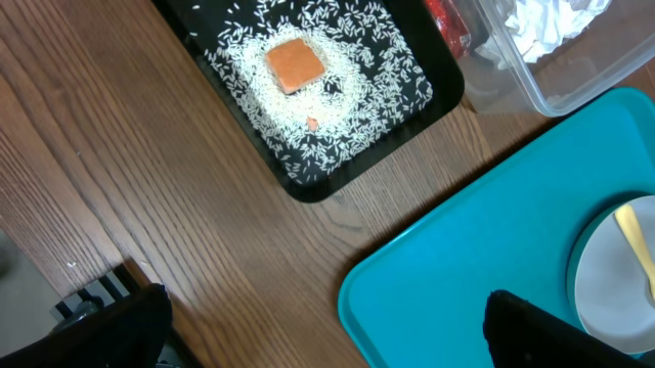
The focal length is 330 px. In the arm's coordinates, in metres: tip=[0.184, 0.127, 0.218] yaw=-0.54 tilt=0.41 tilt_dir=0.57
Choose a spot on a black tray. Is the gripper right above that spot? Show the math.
Black tray: at (415, 24)
Where the gripper would land: (282, 198)
Gap right in the picture: about 0.117 m
Gap up in the picture: about 0.162 m
Picture right, in the arm's axes = (cos(yaw), sin(yaw)) = (cos(-0.54), sin(-0.54)) = (0.858, -0.514)
Picture up, in the arm's axes = (-sin(yaw), cos(yaw)) = (0.514, 0.858)
Move = gap right * picture right + gap up * picture up = 0.117 * (0.858, -0.514) + 0.162 * (0.514, 0.858) = (0.184, 0.079) m
Goal = tip + move = (0.184, 0.127) + (0.184, 0.079) = (0.368, 0.206) m
Distance to move = sqrt(0.184^2 + 0.079^2) = 0.200 m
Lined up (within 0.02 m)? 0.200 >= 0.02, so no
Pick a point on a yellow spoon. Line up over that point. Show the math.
Yellow spoon: at (624, 215)
Where the gripper would land: (282, 198)
Gap right in the picture: about 0.386 m
Gap up in the picture: about -0.022 m
Picture right, in the arm's axes = (cos(yaw), sin(yaw)) = (cos(-0.54), sin(-0.54)) = (0.858, -0.514)
Picture up, in the arm's axes = (-sin(yaw), cos(yaw)) = (0.514, 0.858)
Move = gap right * picture right + gap up * picture up = 0.386 * (0.858, -0.514) + (-0.022) * (0.514, 0.858) = (0.320, -0.217) m
Goal = tip + move = (0.184, 0.127) + (0.320, -0.217) = (0.504, -0.090) m
Distance to move = sqrt(0.320^2 + (-0.217)^2) = 0.387 m
Lined up before the move (within 0.02 m)? 0.387 >= 0.02, so no
